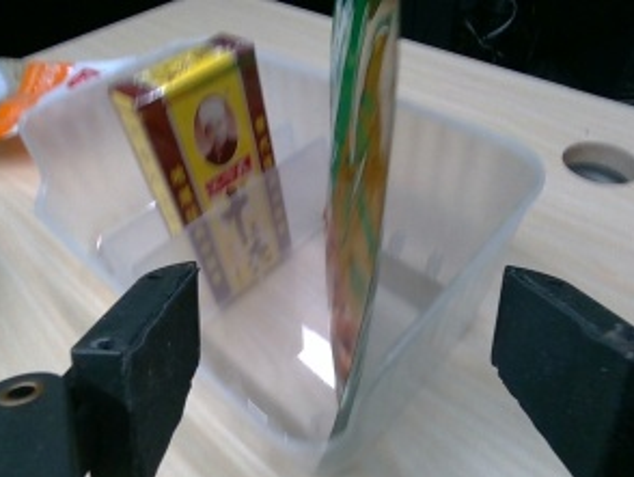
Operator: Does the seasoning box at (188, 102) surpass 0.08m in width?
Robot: No
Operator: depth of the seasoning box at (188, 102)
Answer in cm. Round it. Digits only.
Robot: 18
